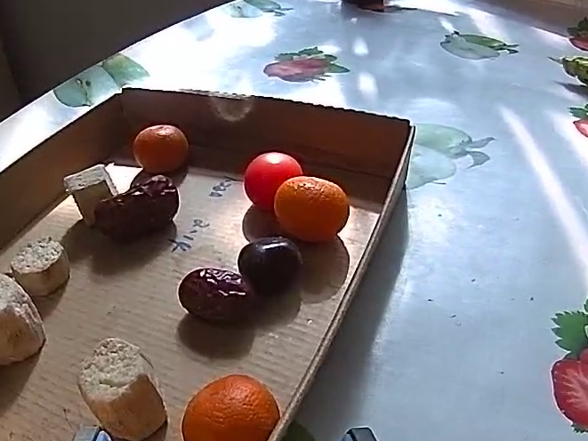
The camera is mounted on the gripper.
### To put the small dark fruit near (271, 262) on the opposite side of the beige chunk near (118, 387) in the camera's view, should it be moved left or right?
left

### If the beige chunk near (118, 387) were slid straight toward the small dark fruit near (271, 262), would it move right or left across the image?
right

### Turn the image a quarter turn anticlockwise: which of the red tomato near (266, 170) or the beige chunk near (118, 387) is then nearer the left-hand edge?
the red tomato

